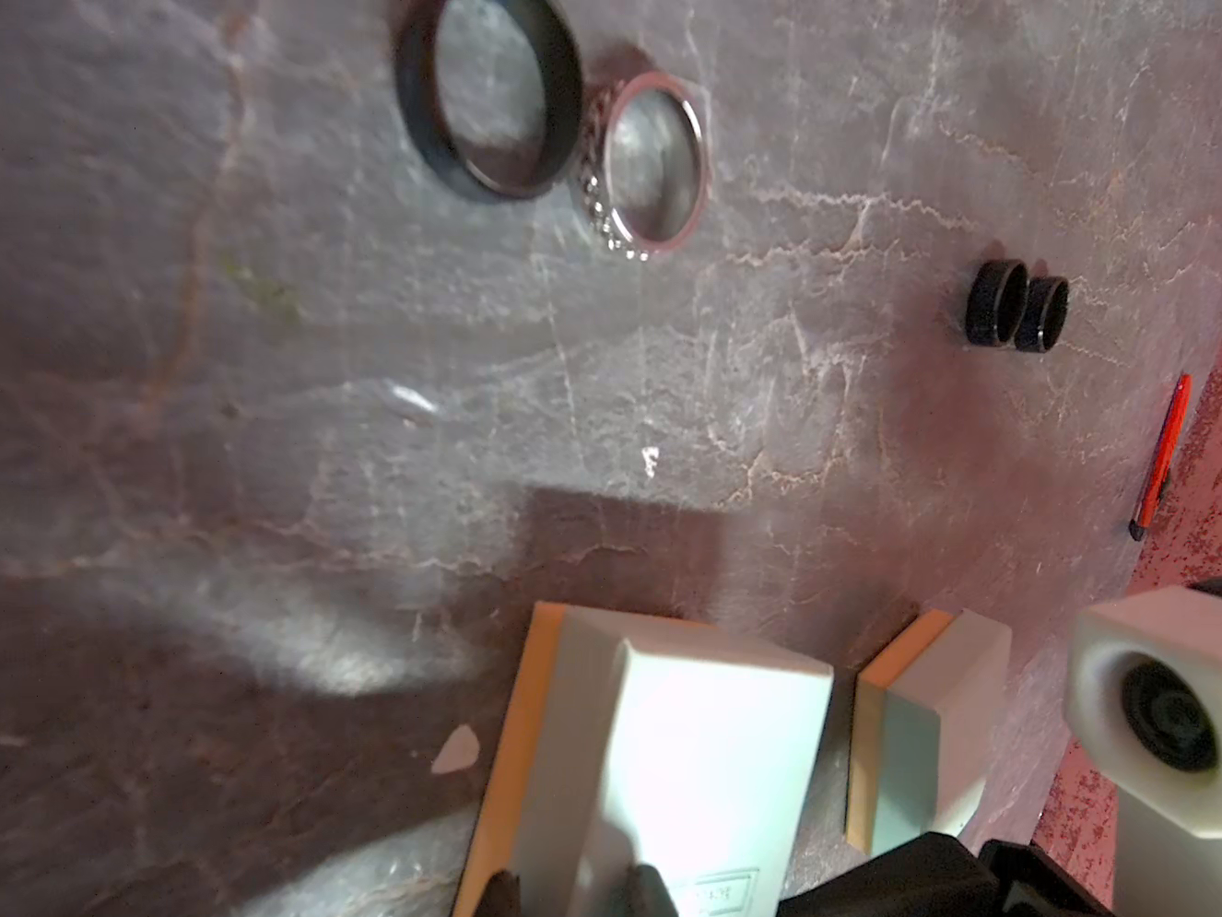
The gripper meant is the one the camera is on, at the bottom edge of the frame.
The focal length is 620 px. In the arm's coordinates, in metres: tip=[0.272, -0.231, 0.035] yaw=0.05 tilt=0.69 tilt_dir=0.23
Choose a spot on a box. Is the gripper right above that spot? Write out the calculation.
Box: pixel (671, 746)
Going straight down, the gripper lands at: (574, 900)
Offset right in the image ≈ 0.015 m
Offset up in the image ≈ 0.022 m
Image right, in the arm's axes = (cos(yaw), sin(yaw)) = (cos(0.05), sin(0.05)) = (0.999, 0.050)
Image up, in the arm's axes = (-sin(yaw), cos(yaw)) = (-0.050, 0.999)
Move = offset right × image right + offset up × image up = 0.015 × (0.999, 0.050) + 0.022 × (-0.050, 0.999) = (0.014, 0.023) m
Target = tip + move = (0.272, -0.231) + (0.014, 0.023) = (0.286, -0.208) m
Distance to move = √(0.014² + 0.023²) = 0.027 m
Lined up (within 0.02 m)? 0.027 ≥ 0.02, so no
